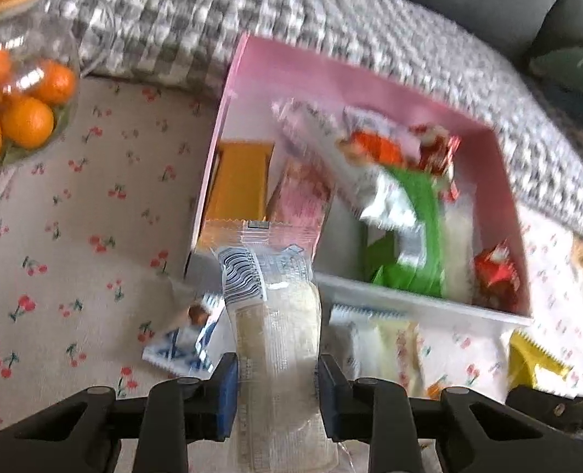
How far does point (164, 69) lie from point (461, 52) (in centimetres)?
52.1

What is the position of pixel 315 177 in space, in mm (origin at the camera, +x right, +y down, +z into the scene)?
(16, -40, 274)

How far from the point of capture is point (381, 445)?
2.75 inches

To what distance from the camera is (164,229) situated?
264 millimetres

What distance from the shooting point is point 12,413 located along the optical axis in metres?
0.161

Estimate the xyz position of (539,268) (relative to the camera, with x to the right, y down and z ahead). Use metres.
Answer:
(0.276, 0.030, 0.393)

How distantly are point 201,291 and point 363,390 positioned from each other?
0.156 m

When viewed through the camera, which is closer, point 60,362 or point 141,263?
point 60,362

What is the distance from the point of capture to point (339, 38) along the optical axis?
1.240ft

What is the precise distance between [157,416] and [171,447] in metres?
0.013

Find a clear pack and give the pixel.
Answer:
[276,334]

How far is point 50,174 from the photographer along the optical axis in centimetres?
26.0

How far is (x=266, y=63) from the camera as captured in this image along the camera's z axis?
1.051ft

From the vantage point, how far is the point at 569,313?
36.8cm

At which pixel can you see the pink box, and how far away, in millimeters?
(418, 301), 241 millimeters

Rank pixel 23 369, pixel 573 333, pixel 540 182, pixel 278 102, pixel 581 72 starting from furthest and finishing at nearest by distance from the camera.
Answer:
pixel 581 72 → pixel 540 182 → pixel 573 333 → pixel 278 102 → pixel 23 369

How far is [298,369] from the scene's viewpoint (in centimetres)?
13.6

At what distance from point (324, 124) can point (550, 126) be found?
48.3cm

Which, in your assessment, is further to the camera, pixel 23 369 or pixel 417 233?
pixel 417 233
